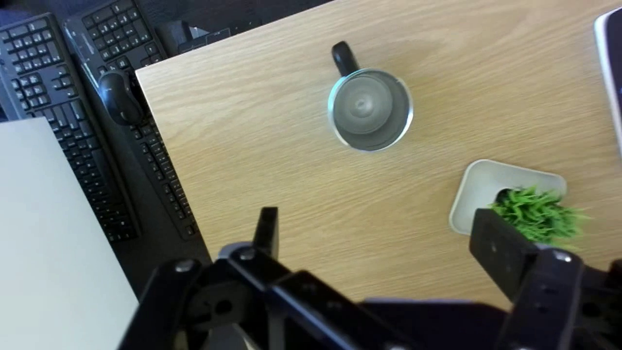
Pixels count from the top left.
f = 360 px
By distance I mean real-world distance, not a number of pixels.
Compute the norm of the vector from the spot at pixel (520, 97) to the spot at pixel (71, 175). ~704 mm.
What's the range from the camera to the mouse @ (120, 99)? ~614 mm.
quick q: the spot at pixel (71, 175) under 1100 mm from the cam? Yes.
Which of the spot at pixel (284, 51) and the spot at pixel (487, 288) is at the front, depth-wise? The spot at pixel (284, 51).
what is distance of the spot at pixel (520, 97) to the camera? ~479 mm.
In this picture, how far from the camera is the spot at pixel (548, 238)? ~461 mm.
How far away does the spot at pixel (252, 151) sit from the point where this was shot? ~521 mm.
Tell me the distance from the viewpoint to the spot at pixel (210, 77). ~492 mm.
